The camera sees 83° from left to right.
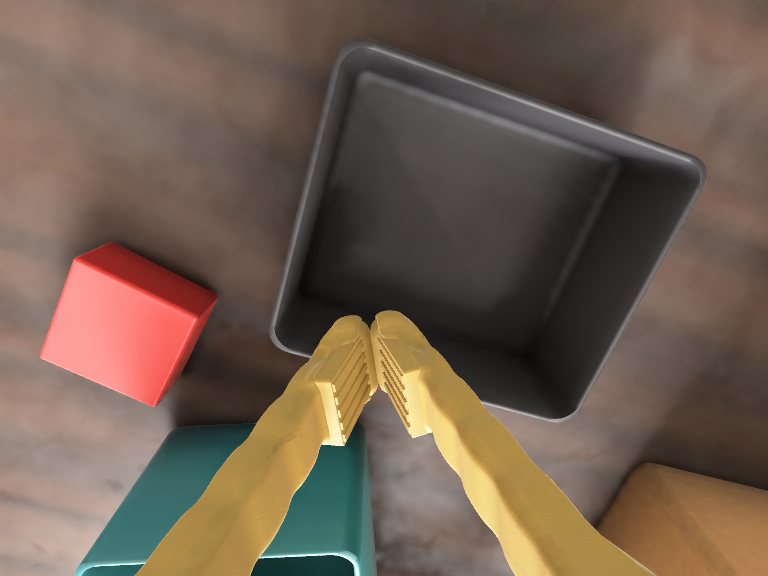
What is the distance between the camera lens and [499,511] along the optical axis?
3.65 inches

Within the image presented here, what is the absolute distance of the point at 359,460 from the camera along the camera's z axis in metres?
0.232

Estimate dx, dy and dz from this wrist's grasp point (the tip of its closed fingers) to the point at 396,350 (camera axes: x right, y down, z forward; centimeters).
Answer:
(0.8, -0.3, -3.0)

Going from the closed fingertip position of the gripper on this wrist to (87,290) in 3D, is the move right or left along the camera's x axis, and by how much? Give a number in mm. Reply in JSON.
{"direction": "left", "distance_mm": 133}

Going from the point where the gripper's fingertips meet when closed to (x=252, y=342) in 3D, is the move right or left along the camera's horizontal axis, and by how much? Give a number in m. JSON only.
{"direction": "left", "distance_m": 0.070}

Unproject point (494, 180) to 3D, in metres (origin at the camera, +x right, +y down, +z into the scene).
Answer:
(0.054, -0.052, 0.213)

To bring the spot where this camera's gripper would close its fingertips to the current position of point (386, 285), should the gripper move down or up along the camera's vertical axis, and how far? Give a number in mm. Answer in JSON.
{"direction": "up", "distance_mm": 26}

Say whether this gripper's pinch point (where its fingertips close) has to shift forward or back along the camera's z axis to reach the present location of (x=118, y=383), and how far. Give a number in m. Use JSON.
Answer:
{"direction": "forward", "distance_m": 0.044}

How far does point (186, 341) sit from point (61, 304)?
58 mm

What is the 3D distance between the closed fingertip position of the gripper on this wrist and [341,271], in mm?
65

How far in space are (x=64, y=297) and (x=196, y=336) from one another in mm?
61

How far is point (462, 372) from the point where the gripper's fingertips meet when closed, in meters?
0.054

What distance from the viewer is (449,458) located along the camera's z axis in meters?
0.121

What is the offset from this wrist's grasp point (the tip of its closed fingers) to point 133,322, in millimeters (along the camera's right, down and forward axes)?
(-115, -8, 32)

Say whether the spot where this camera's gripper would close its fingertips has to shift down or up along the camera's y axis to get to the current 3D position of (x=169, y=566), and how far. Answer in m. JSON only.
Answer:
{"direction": "down", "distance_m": 0.028}

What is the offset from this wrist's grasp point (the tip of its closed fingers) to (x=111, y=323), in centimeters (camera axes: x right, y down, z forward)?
(-12.6, -0.7, 3.2)

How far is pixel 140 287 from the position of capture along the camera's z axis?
0.203 metres

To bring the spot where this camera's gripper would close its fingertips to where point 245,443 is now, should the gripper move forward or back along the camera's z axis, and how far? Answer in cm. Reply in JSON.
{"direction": "back", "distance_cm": 6.2}

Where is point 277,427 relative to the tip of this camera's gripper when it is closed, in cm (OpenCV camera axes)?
(-2.5, 1.3, -5.8)

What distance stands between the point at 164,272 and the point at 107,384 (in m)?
0.062
